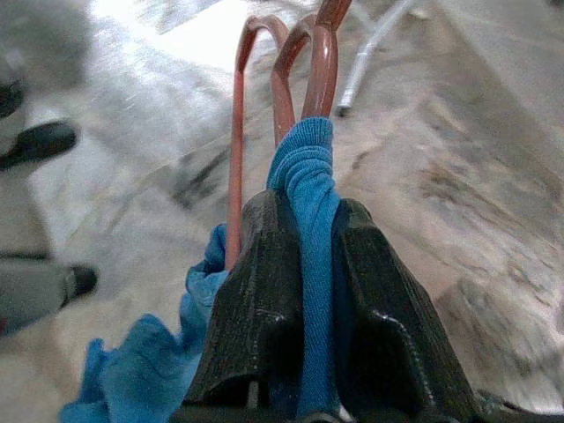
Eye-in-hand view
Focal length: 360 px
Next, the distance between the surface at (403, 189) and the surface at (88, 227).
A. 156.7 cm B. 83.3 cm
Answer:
B. 83.3 cm
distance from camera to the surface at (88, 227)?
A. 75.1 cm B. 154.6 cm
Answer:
A. 75.1 cm
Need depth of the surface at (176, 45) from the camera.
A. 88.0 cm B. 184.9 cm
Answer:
A. 88.0 cm
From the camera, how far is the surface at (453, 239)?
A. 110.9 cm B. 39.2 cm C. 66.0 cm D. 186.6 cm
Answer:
A. 110.9 cm
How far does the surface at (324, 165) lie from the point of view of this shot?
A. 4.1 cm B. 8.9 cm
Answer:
B. 8.9 cm
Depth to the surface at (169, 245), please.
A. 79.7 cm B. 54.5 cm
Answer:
A. 79.7 cm
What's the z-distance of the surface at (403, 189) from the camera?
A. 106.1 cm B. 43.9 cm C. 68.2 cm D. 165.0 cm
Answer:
A. 106.1 cm
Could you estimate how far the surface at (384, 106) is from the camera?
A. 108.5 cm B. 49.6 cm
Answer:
A. 108.5 cm
